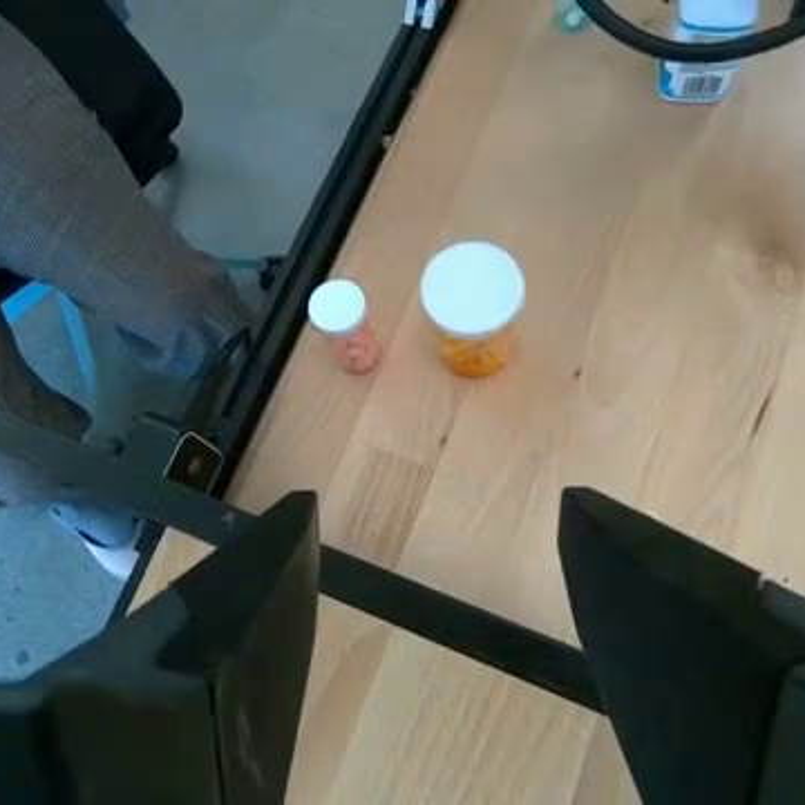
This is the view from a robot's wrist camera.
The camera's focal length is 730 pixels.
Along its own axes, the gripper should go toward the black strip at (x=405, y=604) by 1 centimetre to the left and 5 centimetres down.
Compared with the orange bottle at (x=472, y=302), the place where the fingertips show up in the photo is lower.
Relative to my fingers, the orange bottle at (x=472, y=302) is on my right.
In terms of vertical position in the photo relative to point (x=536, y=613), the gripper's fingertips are further up.
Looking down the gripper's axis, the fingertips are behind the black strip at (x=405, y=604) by 5 centimetres.
